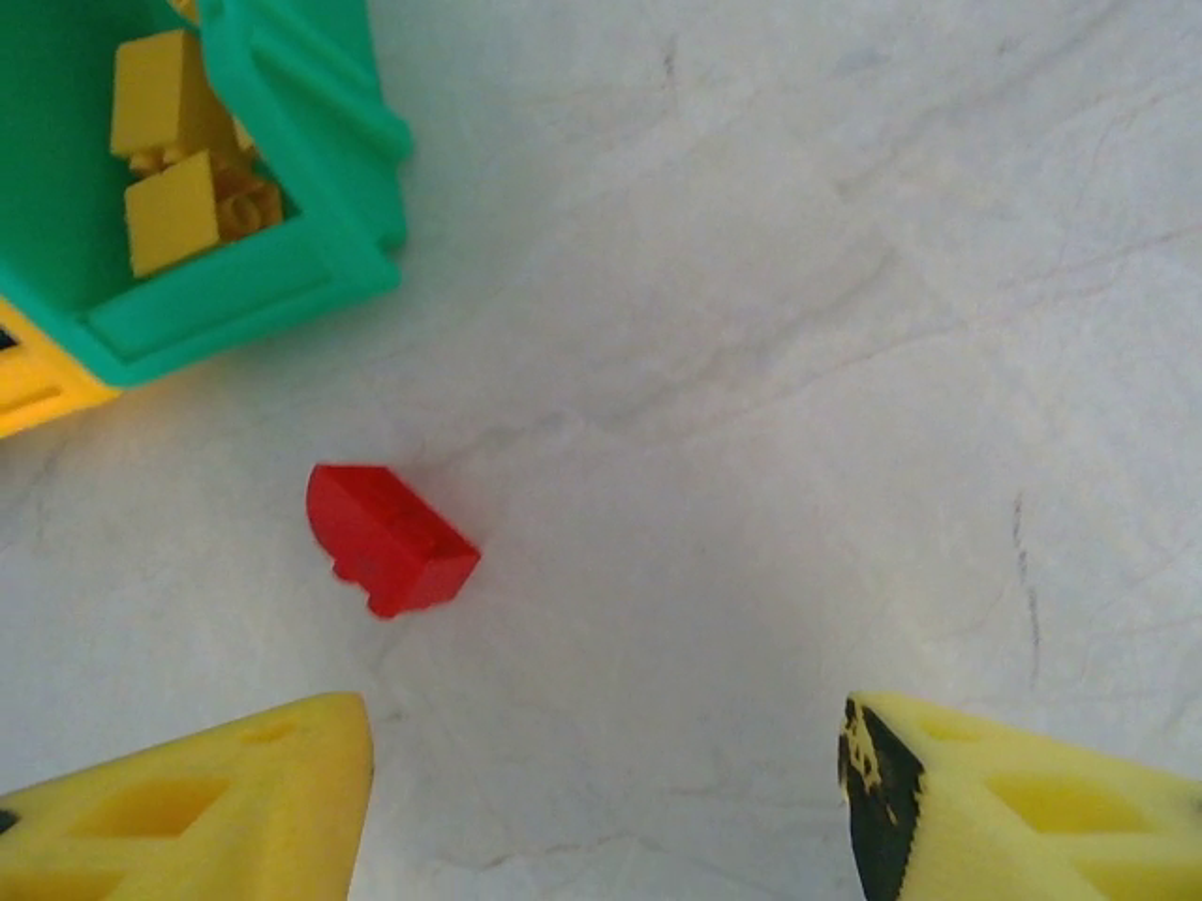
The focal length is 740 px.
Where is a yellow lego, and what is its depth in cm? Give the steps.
Location: (201, 205)
Edges: (129, 231), (262, 178)
Apparent size = √((262 - 129)² + (231 - 178)²) = 143 px
True size ≈ 4.7 cm
Depth = focal length · true size / apparent size = 740 · 4.7 / 143 = 24.3 cm
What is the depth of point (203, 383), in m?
0.280
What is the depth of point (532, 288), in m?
0.227
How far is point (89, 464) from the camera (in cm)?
30.4
